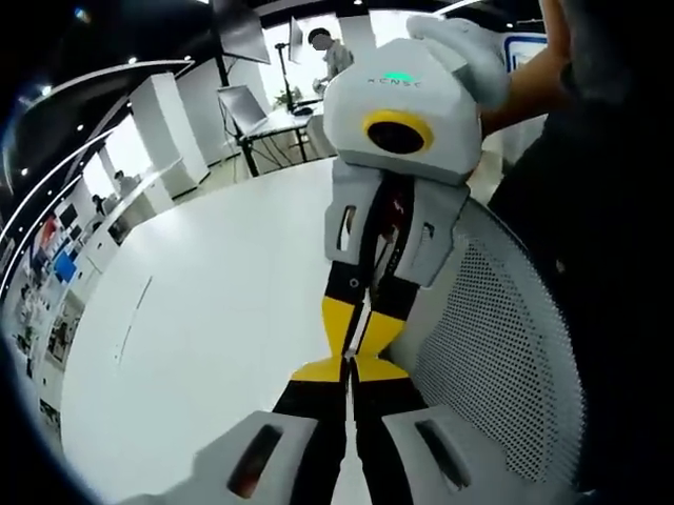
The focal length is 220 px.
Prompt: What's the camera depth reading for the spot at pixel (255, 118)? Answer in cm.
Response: 82.8

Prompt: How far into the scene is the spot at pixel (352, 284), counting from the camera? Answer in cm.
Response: 13.2

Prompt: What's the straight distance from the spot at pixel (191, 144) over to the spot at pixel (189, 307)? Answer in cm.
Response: 442.4

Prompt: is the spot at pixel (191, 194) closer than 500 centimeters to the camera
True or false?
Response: true

